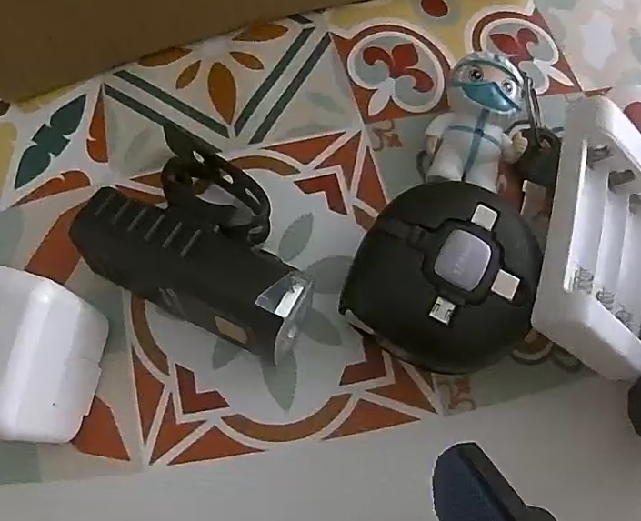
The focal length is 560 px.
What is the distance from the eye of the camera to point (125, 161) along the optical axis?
18.9 centimetres

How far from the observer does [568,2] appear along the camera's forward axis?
0.700 ft

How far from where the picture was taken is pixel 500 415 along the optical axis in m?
0.161

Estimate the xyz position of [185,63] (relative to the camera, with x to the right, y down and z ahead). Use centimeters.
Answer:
(-5.0, -7.7, 20.2)

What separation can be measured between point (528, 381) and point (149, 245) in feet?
0.398

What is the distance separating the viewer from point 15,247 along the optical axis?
0.179 metres

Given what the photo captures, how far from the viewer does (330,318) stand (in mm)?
171

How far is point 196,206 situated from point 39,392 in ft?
0.225

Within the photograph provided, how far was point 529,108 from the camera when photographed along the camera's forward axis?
17.3 cm

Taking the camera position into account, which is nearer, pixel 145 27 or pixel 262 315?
pixel 262 315

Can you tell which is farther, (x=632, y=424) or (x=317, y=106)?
(x=317, y=106)

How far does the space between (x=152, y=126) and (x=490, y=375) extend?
144 mm

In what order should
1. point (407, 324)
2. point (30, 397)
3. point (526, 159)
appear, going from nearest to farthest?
1. point (30, 397)
2. point (407, 324)
3. point (526, 159)

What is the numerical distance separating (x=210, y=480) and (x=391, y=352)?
0.214ft

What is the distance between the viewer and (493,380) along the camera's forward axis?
0.539 ft

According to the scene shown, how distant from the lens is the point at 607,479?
154mm

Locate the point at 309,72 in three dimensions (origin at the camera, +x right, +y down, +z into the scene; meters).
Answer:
(-0.002, -0.070, 0.200)

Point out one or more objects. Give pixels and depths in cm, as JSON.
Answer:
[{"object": "bike light", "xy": [193, 276], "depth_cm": 14.6}, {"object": "power cube", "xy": [25, 354], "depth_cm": 12.3}]
